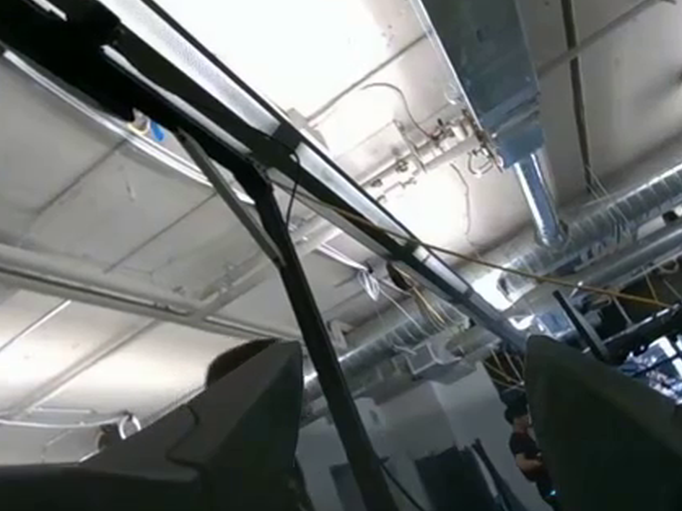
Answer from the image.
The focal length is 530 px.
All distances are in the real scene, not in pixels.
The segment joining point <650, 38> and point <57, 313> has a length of thirteen feet.
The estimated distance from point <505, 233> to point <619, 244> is four feet.
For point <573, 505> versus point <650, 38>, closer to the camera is point <573, 505>.
